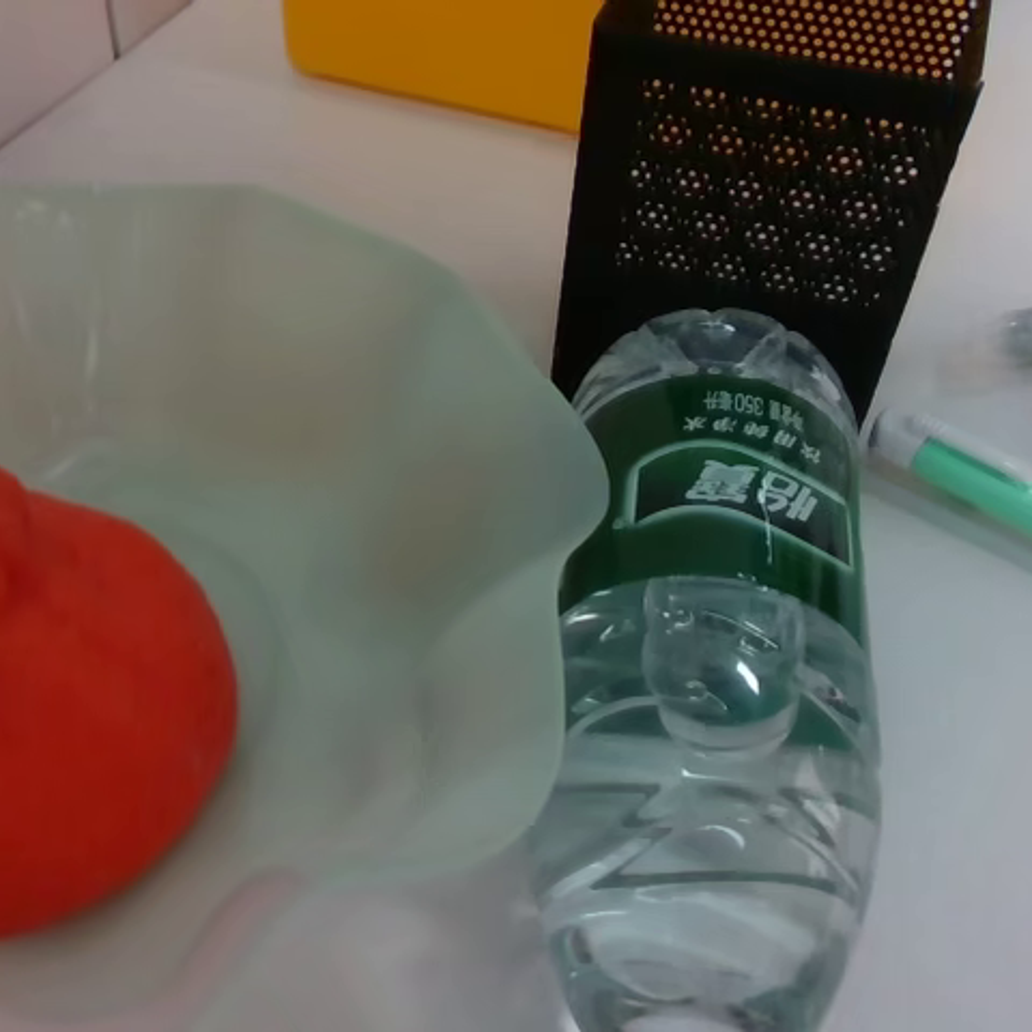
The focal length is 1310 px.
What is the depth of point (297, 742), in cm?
27.0
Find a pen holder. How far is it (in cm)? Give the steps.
Location: (770, 145)
Edges: (577, 173), (936, 214)
Apparent size = sqrt((936 - 577)**2 + (214 - 173)**2) = 361 px
Real size ~ 7.0 cm
Distance from the camera = focal length * real size / apparent size = 1310 * 7.0 / 361 = 25.4 cm
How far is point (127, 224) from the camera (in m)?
0.317
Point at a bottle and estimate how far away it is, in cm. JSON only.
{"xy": [704, 839], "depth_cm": 20.4}
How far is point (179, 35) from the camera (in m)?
0.483
